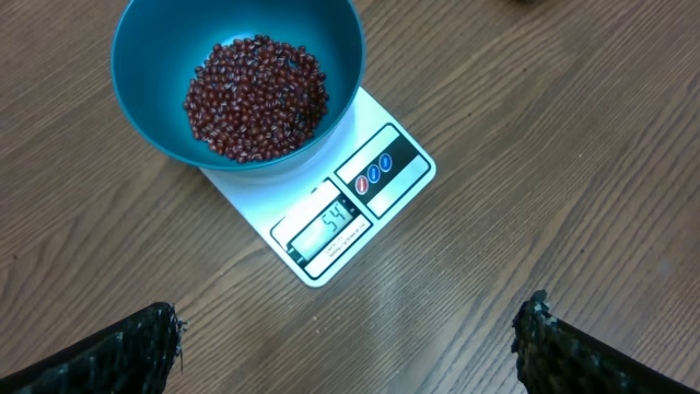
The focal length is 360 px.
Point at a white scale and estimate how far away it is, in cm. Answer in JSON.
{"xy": [319, 201], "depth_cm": 29.7}
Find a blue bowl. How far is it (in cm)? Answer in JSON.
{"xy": [168, 33], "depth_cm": 26.8}
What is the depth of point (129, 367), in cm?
7.7
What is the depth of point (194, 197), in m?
0.316
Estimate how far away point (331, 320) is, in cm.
29.7
